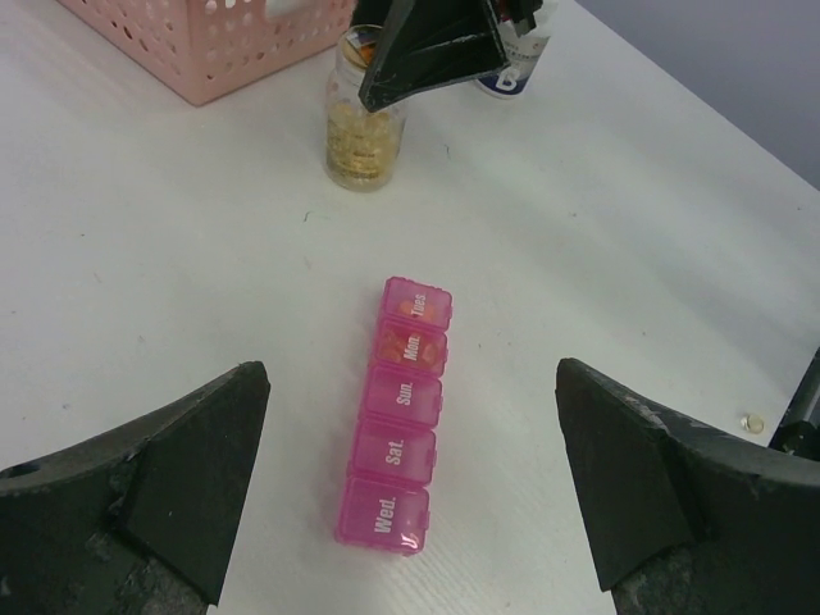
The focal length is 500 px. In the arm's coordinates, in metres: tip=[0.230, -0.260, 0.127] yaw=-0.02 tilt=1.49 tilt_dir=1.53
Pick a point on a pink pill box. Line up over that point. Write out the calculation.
Pink pill box: at (386, 500)
Where the gripper would land: (357, 466)
Gap right in the picture ≈ 0.014 m
Gap up in the picture ≈ -0.014 m
Picture right, in the arm's axes = (cos(yaw), sin(yaw)) = (cos(-0.02), sin(-0.02)) = (1.000, -0.020)
Picture up, in the arm's axes = (-sin(yaw), cos(yaw)) = (0.020, 1.000)
Move = gap right × picture right + gap up × picture up = 0.014 × (1.000, -0.020) + (-0.014) × (0.020, 1.000) = (0.014, -0.014) m
New position = tip + move = (0.230, -0.260) + (0.014, -0.014) = (0.244, -0.274) m
Length of the move = √(0.014² + (-0.014)²) = 0.01980 m
Already lined up (within 0.02 m)? 0.01980 < 0.02, so yes
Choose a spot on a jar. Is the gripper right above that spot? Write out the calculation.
Jar: at (363, 137)
Where the gripper would land: (357, 466)
Gap right in the picture ≈ -0.013 m
Gap up in the picture ≈ 0.193 m
Picture right, in the arm's axes = (cos(yaw), sin(yaw)) = (cos(-0.02), sin(-0.02)) = (1.000, -0.020)
Picture up, in the arm's axes = (-sin(yaw), cos(yaw)) = (0.020, 1.000)
Move = gap right × picture right + gap up × picture up = -0.013 × (1.000, -0.020) + 0.193 × (0.020, 1.000) = (-0.009, 0.193) m
New position = tip + move = (0.230, -0.260) + (-0.009, 0.193) = (0.221, -0.067) m
Length of the move = √((-0.009)² + 0.193²) = 0.193 m
Lined up (within 0.02 m)? 0.193 ≥ 0.02, so no
